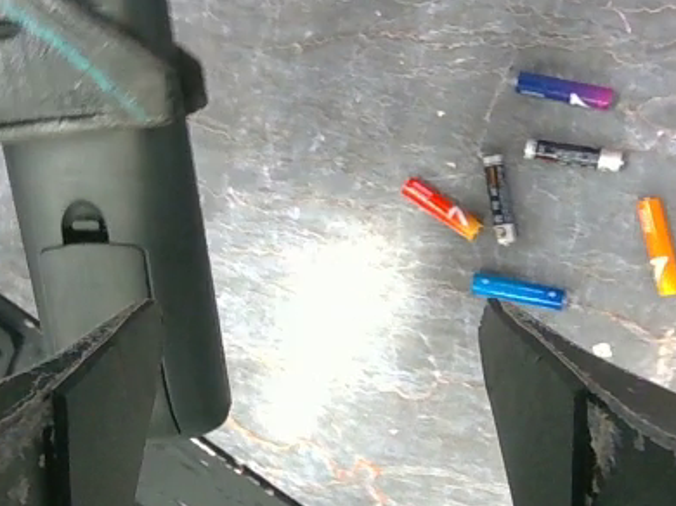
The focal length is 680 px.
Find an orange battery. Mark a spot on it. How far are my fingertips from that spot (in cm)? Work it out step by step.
Where the fingertips would meet: pixel (317, 319), depth: about 14.9 cm
Orange battery: pixel (652, 217), depth: about 29.5 cm
Ahead = object depth - fingertip depth = 29.5 - 14.9 = 14.6 cm
Right of the fingertips: about 14.4 cm
Down from the fingertips: about -2.7 cm
Straight-line distance = sqrt(ahead^2 + right^2 + down^2) = sqrt(14.6^2 + 14.4^2 + (-2.7)^2) = 20.7 cm
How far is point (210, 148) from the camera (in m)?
0.386
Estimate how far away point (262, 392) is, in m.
0.373
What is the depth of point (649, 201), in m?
0.296
